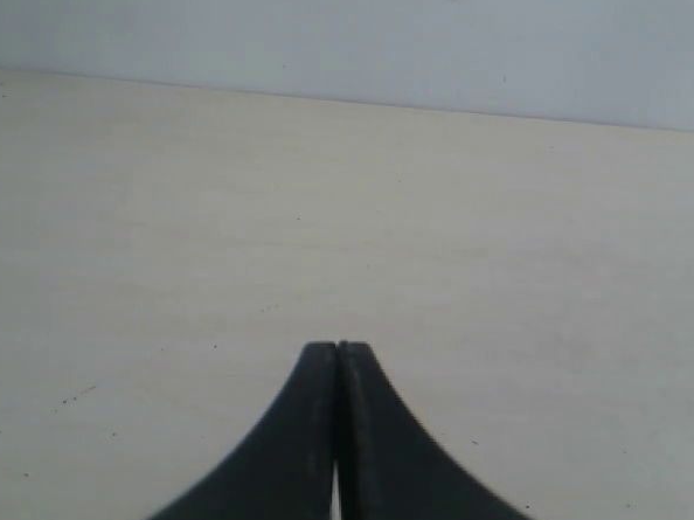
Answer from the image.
Which is the more distant of the point at <148, 223> and the point at <172, 314>?
A. the point at <148, 223>
B. the point at <172, 314>
A. the point at <148, 223>
Where along the depth axis is the point at <237, 265>, counting from the camera?
A. 408 millimetres
B. 187 millimetres
C. 86 millimetres
A. 408 millimetres
Range to the point at <71, 238>?
A. 105 millimetres
B. 207 millimetres
C. 409 millimetres
C. 409 millimetres
Is the point at <212, 477> more remote from the camera than the point at <47, 250>?
A. Yes
B. No
B. No
